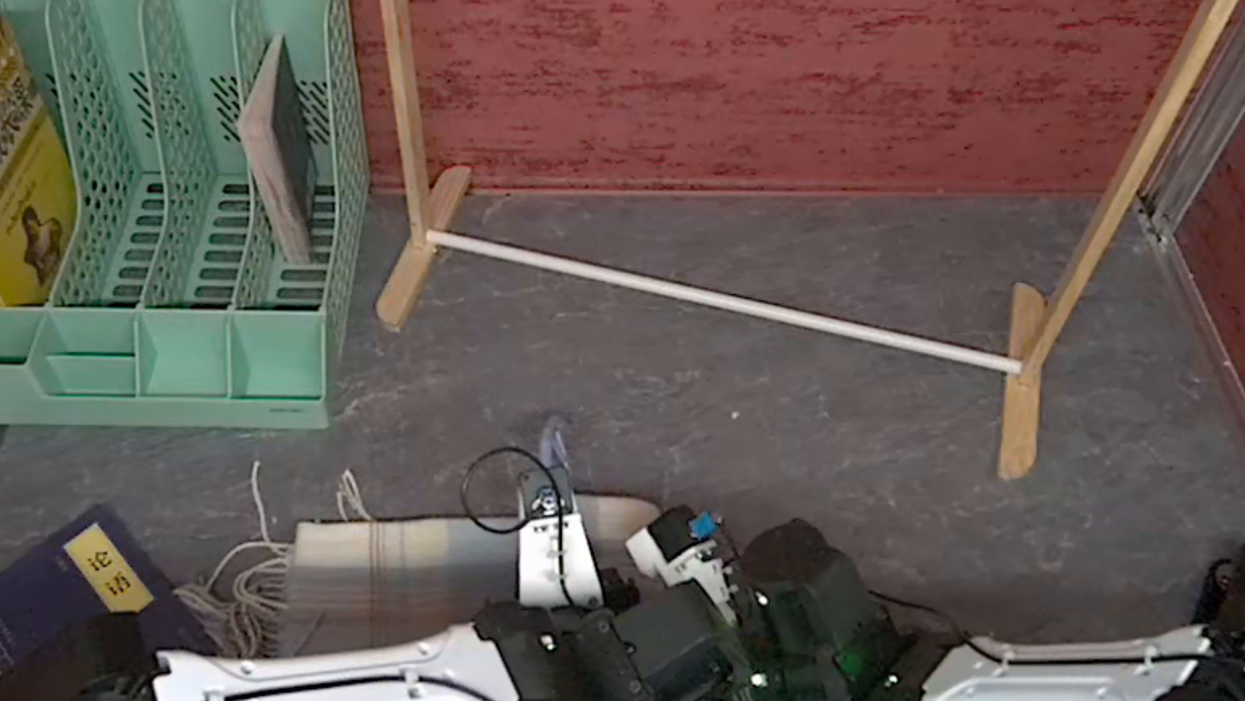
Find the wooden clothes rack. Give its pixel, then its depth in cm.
(435, 194), 122.5 cm
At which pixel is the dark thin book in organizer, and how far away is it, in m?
(273, 131), 1.028 m
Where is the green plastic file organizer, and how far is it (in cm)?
(170, 320), 102.1 cm
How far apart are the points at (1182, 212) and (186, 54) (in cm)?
104.4
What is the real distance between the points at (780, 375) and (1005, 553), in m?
0.247
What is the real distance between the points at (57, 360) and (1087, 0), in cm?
99.3
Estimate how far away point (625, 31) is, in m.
1.114
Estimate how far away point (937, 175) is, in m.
1.258
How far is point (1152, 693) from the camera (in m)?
0.514
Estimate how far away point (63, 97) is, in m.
1.047
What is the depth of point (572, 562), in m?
0.734
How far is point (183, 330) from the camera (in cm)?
102.6
